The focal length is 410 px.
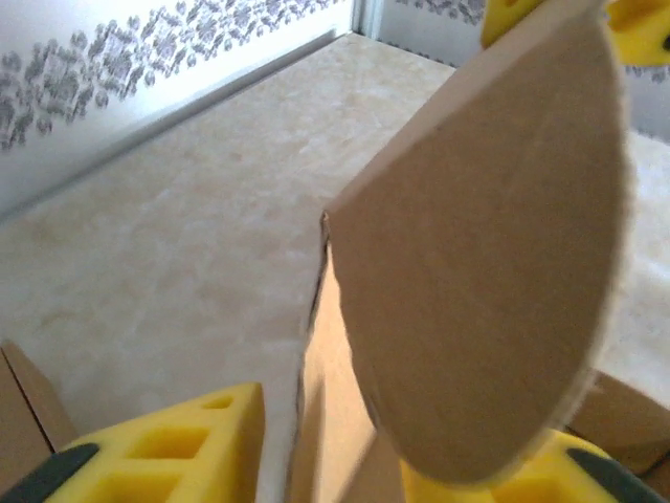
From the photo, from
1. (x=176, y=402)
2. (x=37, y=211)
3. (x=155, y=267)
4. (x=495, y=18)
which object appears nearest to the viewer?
(x=495, y=18)

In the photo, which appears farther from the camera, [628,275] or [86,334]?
[628,275]

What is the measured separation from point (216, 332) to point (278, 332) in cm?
4.5

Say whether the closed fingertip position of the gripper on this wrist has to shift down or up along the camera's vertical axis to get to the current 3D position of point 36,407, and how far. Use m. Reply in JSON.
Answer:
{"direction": "down", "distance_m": 0.042}

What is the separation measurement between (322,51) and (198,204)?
365mm

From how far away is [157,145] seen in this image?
432 mm

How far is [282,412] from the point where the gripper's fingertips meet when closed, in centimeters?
18.3

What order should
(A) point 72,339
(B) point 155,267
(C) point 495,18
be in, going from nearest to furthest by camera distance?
(C) point 495,18
(A) point 72,339
(B) point 155,267

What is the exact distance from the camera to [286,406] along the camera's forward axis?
26.5 cm

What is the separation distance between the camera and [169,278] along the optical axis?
323mm

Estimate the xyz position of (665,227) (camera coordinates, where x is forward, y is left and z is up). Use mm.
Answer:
(409, -339, 27)

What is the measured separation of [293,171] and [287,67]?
244 mm

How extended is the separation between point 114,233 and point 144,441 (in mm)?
321

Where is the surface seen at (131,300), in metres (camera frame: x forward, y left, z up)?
(0.307, 0.147, -0.034)

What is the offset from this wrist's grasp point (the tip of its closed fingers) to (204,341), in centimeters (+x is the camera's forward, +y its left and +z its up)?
(19.7, 8.8, -2.6)

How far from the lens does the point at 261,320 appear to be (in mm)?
305

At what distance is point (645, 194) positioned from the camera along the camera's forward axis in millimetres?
444

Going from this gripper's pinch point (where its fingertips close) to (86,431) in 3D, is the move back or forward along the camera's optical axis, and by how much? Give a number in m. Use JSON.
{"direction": "forward", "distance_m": 0.151}

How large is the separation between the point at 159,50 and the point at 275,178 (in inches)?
7.49

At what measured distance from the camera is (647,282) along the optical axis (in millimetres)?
359

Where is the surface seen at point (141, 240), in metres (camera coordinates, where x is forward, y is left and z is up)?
(0.345, 0.157, 0.012)

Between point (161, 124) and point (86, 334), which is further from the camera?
point (161, 124)

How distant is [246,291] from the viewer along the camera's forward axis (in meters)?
0.320

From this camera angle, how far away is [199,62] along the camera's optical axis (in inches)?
18.94

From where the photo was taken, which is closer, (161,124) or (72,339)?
(72,339)

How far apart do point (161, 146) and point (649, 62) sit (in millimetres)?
427

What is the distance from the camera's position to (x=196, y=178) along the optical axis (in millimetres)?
402
